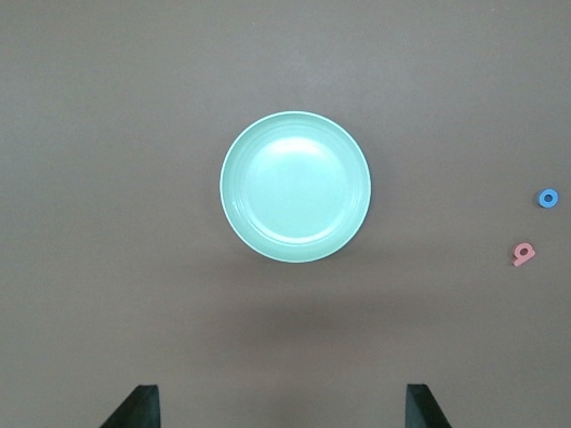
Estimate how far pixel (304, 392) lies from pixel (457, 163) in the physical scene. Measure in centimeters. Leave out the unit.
39.6

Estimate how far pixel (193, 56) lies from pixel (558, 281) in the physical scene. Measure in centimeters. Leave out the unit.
58.5

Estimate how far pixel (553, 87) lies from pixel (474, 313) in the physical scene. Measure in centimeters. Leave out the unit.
32.1

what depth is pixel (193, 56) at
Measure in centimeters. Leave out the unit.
56.3

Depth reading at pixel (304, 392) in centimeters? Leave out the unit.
61.1

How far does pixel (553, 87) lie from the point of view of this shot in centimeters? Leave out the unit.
52.8

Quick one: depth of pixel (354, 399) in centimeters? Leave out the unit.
60.6

